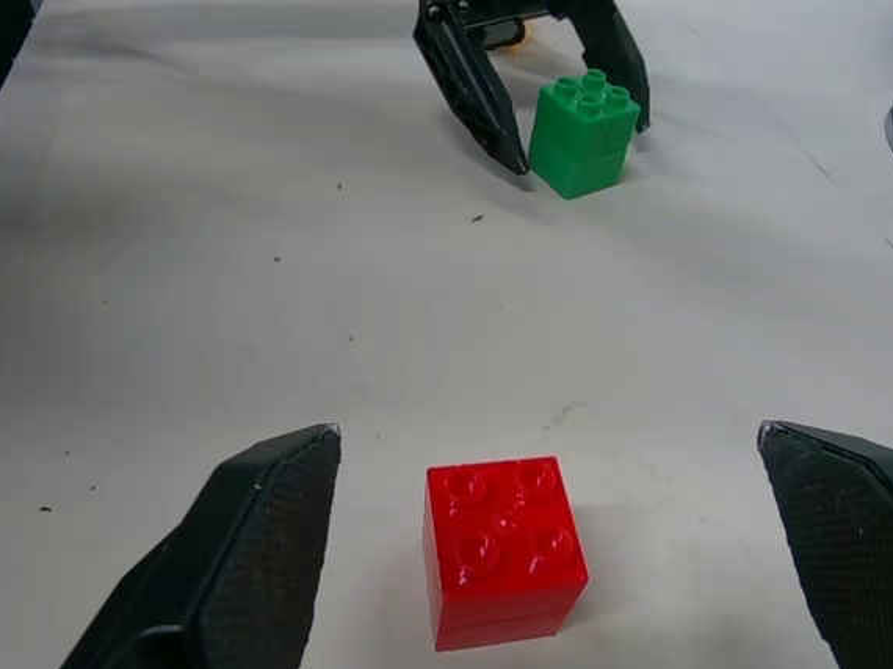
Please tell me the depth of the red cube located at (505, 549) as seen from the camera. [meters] I'd say 0.13 meters.
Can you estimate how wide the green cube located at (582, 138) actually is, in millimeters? Maybe 43 millimeters.
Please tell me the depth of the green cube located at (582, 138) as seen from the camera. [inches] I'd estimate 10 inches.
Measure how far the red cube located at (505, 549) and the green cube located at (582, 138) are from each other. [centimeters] Straight line: 19 centimeters.
